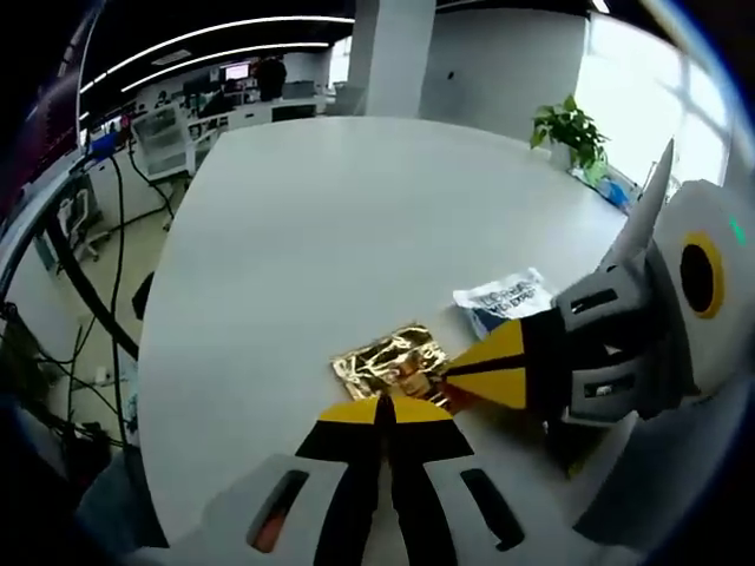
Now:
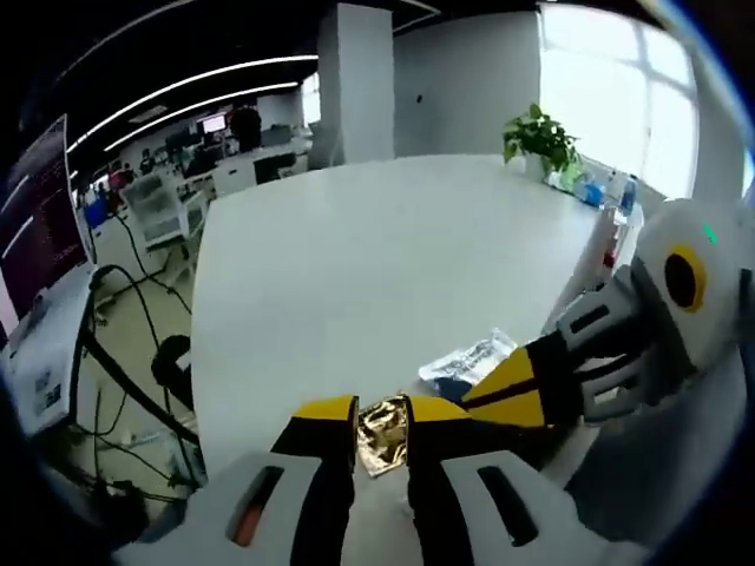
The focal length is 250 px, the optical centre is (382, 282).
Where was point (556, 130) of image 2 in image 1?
[587, 125]
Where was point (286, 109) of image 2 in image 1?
[312, 67]
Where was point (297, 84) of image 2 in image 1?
[328, 45]
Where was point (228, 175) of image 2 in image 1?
[244, 118]
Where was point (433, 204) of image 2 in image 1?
[460, 157]
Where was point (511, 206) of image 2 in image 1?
[538, 180]
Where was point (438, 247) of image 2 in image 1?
[467, 188]
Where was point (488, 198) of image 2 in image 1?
[516, 168]
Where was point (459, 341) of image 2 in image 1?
[496, 275]
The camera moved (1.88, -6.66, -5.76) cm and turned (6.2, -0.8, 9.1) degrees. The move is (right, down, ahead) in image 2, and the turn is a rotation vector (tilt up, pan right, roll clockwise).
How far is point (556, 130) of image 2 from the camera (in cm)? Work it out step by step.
Match in image 1: (587, 125)
Lens distortion: too large to triangulate
Estimated depth ≈ 80.0 cm
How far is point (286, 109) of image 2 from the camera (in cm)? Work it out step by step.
Match in image 1: (312, 67)
Lens distortion: too large to triangulate
Estimated depth ≈ 390.4 cm
